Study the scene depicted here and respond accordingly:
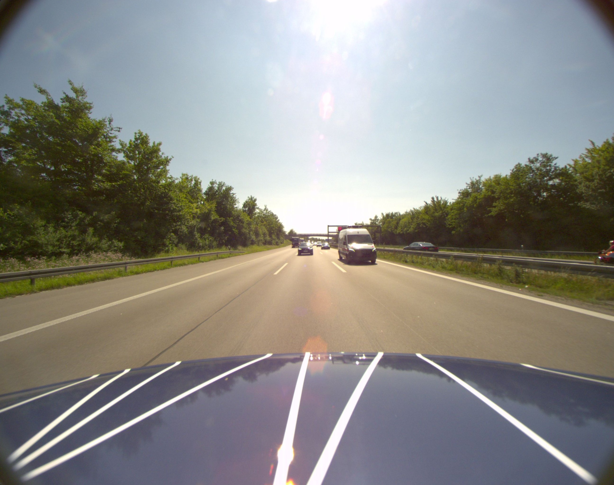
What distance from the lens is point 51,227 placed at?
39.9ft

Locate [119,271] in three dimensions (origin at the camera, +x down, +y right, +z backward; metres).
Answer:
(1.62, -11.71, -13.35)

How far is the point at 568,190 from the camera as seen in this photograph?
24817mm

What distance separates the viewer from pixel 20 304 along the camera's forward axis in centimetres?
676

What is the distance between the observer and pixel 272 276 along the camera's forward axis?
10834mm

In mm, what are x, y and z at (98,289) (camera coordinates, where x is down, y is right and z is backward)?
(1818, -8552, -8777)

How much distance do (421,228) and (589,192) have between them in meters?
33.1

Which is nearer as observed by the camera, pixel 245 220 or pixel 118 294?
pixel 118 294

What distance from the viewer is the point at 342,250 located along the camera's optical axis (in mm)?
17302

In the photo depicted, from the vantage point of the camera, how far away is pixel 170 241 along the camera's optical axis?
2246 cm

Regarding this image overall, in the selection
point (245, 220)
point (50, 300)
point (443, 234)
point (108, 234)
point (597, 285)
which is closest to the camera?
point (597, 285)

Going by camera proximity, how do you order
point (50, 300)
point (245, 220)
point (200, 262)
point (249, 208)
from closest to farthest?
point (50, 300), point (200, 262), point (245, 220), point (249, 208)

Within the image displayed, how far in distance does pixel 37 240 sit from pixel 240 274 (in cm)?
1038

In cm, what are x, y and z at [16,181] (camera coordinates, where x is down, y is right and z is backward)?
(-346, -1596, -1180)

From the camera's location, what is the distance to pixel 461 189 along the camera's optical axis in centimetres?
4071

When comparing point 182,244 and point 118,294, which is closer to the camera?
point 118,294

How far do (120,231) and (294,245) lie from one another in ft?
172

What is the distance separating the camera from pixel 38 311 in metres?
5.92

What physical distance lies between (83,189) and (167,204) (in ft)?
21.8

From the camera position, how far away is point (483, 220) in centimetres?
3640

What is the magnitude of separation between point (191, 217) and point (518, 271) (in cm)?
3059

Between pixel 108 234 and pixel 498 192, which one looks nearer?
pixel 108 234

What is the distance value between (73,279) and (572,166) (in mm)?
48649
